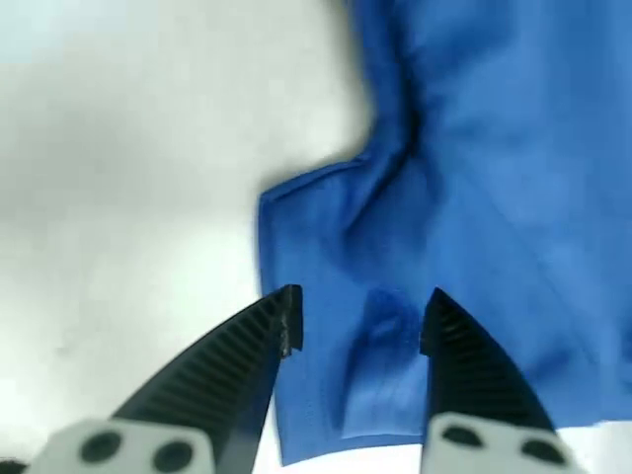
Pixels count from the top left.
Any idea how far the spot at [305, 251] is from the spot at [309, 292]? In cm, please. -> Around 1.6 cm
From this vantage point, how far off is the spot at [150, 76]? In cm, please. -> Around 14.2 cm
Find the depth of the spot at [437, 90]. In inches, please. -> Around 5.3 in
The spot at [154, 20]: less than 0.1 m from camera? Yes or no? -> No
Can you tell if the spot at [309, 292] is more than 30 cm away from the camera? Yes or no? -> No
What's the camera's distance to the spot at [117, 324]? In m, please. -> Around 0.166 m
